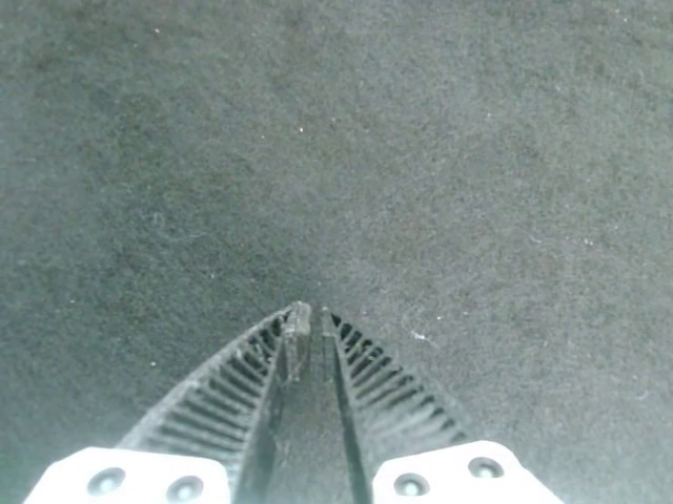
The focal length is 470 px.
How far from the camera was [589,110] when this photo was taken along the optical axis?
151 mm

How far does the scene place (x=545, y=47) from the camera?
15.2cm

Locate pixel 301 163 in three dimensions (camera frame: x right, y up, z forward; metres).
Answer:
(-0.015, 0.028, 0.151)

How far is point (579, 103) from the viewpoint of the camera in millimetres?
152

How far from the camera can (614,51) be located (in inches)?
5.90

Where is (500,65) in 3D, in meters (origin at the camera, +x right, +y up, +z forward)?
(0.049, 0.060, 0.153)

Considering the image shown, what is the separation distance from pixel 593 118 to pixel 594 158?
0.49 inches

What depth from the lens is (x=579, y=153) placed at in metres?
0.151

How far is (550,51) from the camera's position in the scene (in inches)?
5.98

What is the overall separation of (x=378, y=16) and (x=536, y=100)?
0.058 meters

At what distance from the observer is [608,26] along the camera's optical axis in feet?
0.494

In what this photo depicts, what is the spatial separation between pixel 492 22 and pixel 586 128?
4.5 cm

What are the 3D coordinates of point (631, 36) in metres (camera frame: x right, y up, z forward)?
(0.090, 0.069, 0.150)

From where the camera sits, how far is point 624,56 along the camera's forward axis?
0.150m

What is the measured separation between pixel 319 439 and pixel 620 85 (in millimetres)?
142

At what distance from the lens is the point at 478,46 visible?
0.502 feet
